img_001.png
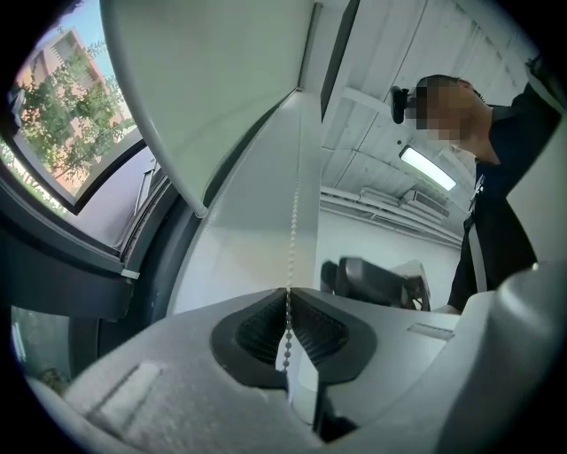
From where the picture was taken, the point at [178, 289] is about 0.178 meters away.
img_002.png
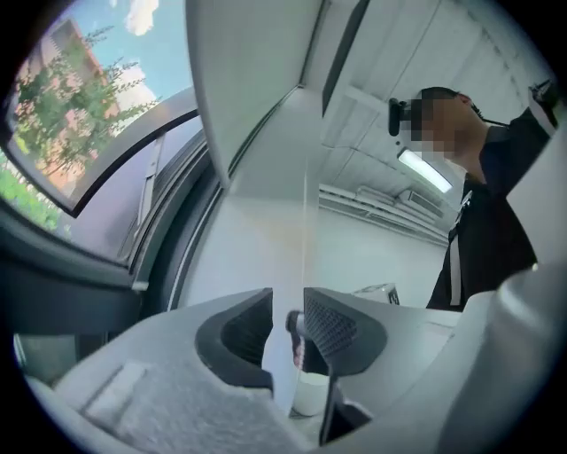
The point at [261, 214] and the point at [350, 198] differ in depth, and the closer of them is the point at [261, 214].
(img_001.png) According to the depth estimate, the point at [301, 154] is 0.361 meters from the camera.
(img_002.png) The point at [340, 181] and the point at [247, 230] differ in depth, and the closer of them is the point at [247, 230].
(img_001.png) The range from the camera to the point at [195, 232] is 0.223 meters.
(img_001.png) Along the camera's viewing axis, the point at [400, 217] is 1.794 meters out.
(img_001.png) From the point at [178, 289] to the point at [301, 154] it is 0.429 meters.
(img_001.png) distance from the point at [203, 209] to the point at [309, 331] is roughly 0.249 meters
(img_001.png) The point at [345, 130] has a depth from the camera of 1.248 meters.
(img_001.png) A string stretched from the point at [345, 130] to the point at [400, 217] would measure 1.641 meters.
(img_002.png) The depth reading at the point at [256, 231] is 0.265 meters.
